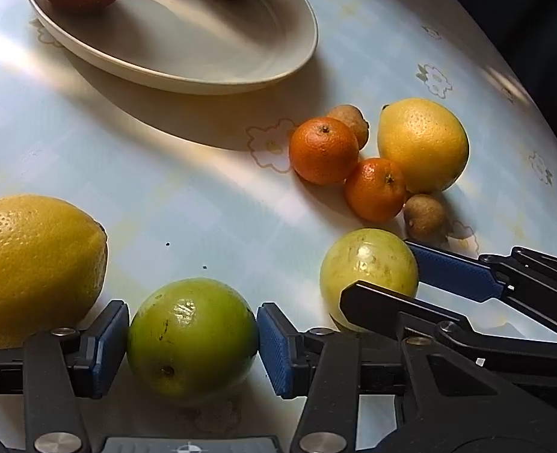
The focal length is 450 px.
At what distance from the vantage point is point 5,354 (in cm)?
8.6

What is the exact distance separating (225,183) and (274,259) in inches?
1.78

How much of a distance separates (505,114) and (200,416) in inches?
16.36

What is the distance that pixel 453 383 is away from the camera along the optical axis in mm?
87

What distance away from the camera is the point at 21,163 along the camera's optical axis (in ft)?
0.57

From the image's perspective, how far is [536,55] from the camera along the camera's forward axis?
20.77 inches

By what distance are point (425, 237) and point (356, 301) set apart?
0.10m

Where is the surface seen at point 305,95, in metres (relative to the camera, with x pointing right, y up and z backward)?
(0.019, 0.083, -0.282)

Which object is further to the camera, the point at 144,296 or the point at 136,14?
the point at 136,14

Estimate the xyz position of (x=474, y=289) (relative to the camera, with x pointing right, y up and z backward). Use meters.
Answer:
(0.096, -0.031, -0.202)

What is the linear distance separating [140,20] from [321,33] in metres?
0.15

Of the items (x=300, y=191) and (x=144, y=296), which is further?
(x=300, y=191)

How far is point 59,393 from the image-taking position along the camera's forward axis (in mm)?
70

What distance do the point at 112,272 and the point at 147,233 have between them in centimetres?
2.5

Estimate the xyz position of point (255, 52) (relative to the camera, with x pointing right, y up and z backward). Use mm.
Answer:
(-12, 112, -275)

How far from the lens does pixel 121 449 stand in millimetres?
59

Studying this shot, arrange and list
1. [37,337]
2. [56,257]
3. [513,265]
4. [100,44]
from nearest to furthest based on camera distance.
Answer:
[37,337] < [56,257] < [513,265] < [100,44]

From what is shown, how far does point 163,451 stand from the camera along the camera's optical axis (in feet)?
0.20

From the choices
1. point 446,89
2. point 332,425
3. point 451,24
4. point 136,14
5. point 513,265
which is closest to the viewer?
point 332,425

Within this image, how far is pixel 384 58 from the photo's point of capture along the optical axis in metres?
0.35

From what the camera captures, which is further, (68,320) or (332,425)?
(68,320)

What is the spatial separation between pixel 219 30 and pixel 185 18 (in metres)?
0.02

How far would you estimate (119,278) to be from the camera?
174 millimetres
